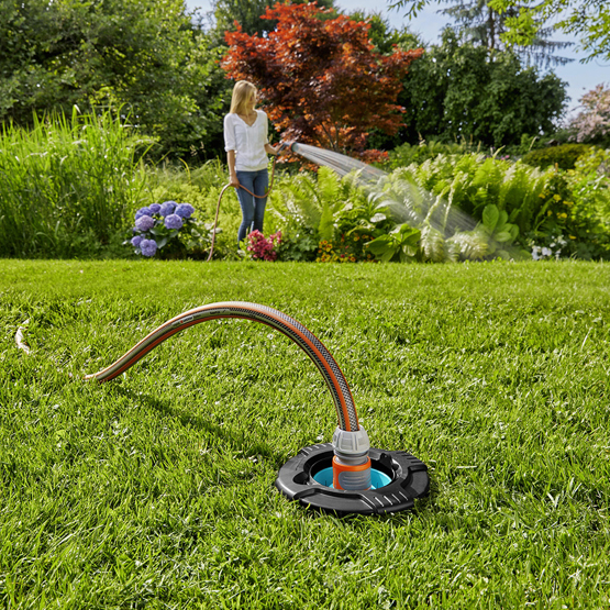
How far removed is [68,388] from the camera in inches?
95.1

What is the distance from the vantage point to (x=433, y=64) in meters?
18.1

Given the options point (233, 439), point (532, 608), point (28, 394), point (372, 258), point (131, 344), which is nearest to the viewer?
point (532, 608)

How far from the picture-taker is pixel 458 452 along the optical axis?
6.17 ft

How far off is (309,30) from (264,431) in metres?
9.11

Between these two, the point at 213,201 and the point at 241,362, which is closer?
the point at 241,362

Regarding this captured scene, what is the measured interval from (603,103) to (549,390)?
17.7 meters

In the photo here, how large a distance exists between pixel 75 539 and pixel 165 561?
28 cm

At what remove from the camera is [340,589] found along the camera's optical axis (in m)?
1.27

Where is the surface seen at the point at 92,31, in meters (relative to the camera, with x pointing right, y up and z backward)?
(-4.93, 6.36, -12.31)

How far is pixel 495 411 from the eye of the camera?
2.20m

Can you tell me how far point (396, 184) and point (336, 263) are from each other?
1475 millimetres

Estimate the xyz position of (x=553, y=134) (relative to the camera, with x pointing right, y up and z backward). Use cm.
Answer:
(861, 590, -1822)

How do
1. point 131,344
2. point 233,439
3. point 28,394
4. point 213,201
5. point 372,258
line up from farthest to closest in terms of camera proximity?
point 213,201
point 372,258
point 131,344
point 28,394
point 233,439

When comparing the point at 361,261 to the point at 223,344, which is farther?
the point at 361,261

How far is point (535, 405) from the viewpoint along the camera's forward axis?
2250 mm

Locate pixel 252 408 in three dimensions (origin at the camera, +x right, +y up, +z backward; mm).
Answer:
(-227, -445, -2265)

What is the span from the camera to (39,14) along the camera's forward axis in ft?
39.7

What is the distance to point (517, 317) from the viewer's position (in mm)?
3277

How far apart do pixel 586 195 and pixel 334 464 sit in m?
6.59

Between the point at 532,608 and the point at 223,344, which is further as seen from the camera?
the point at 223,344

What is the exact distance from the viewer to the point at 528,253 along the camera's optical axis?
6074mm

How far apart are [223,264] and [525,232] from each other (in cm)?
378
